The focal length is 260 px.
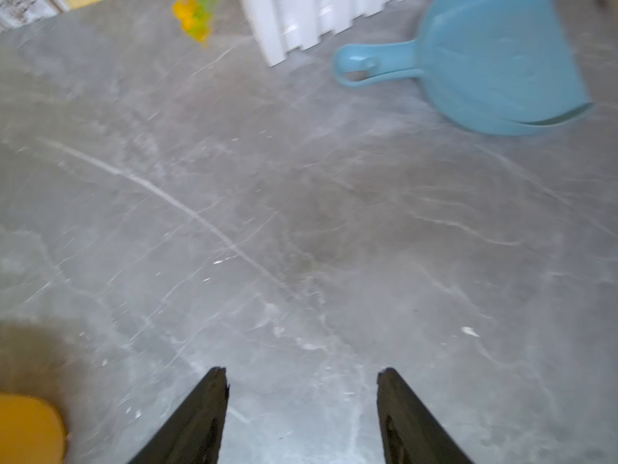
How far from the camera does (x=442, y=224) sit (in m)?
0.22

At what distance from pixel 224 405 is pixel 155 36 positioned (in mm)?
378

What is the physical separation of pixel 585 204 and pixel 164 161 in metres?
0.37

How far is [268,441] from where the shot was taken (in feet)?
0.65

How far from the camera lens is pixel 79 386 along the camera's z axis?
0.22 m

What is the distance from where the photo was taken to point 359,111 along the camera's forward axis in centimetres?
25.1

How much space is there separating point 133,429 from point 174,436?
21.4 cm

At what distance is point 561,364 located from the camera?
7.54 inches

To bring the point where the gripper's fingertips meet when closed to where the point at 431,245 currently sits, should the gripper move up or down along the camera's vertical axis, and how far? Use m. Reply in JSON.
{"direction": "up", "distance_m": 0.041}

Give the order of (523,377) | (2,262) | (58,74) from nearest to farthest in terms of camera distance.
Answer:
(523,377)
(2,262)
(58,74)

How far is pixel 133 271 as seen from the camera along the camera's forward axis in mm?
239

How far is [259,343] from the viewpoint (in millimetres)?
213

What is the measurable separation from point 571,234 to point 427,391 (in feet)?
0.52

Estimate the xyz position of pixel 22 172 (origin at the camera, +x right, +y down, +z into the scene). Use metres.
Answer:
(-0.324, -0.063, 0.279)

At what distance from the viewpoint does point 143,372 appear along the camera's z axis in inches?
8.56

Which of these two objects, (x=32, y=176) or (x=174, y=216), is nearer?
(x=174, y=216)

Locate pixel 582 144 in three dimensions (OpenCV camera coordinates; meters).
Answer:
(0.222, -0.067, 0.223)

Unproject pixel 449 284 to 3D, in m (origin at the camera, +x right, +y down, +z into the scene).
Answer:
(0.109, 0.038, 0.210)

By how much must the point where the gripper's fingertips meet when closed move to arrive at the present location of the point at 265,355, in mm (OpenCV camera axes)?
(-31, 42, 116)

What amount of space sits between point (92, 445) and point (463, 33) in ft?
1.53

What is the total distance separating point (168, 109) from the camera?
0.907ft

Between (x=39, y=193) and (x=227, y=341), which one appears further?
(x=39, y=193)

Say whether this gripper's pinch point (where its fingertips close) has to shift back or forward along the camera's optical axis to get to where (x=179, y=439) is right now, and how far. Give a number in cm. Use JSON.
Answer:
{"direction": "back", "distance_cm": 3.4}

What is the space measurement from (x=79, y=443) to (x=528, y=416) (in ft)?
1.15

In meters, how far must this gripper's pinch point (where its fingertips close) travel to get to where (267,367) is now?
0.13

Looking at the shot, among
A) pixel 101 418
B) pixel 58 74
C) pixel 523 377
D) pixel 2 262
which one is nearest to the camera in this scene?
pixel 523 377

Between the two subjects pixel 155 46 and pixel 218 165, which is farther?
pixel 155 46
